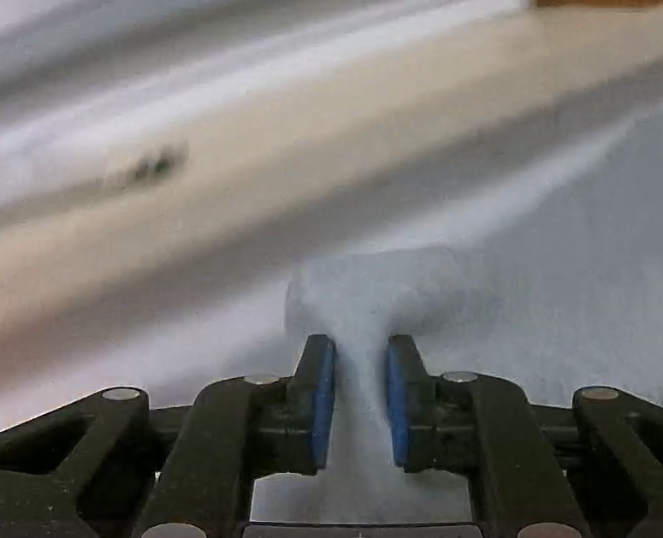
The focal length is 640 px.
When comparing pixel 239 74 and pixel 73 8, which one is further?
pixel 239 74

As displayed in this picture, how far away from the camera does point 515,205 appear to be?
0.394 m

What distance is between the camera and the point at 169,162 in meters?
0.302

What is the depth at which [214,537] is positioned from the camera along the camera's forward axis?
6.5 cm

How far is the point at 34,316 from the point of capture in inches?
10.21

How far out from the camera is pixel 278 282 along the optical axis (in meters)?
0.350

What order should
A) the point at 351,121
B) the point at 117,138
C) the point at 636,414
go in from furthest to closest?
1. the point at 117,138
2. the point at 351,121
3. the point at 636,414

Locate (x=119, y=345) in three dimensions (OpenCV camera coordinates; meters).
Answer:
(-0.111, 0.042, 0.327)

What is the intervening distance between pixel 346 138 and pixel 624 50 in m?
0.188

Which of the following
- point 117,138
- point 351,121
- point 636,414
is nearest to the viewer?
point 636,414

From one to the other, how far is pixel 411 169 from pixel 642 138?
6.68 inches

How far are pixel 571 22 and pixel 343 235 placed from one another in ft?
0.671

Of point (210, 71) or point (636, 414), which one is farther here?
point (210, 71)

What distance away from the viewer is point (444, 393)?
0.349 ft

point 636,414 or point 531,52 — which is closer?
point 636,414

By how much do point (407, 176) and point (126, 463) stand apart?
294 millimetres

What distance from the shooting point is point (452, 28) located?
43.5cm

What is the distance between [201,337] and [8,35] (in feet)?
0.661

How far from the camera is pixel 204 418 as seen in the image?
9.0 cm

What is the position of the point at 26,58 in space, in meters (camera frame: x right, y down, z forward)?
(-0.173, -0.113, 0.319)

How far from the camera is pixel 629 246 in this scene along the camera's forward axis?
303 millimetres

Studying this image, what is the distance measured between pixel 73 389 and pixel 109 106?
0.166m

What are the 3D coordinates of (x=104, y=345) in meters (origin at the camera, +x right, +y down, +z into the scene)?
(-0.119, 0.042, 0.324)
